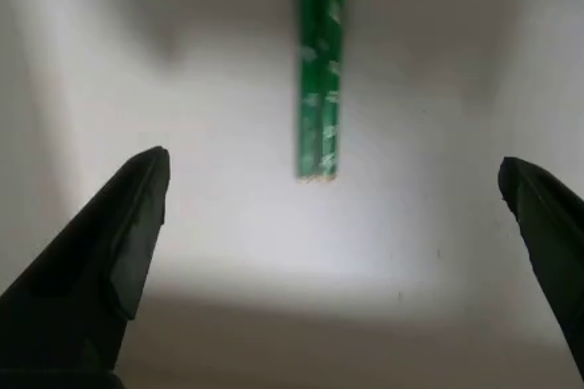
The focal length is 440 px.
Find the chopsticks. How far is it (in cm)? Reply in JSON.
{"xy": [322, 85], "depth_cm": 14.6}
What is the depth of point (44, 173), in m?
0.159
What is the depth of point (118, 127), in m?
0.160
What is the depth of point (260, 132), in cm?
15.9
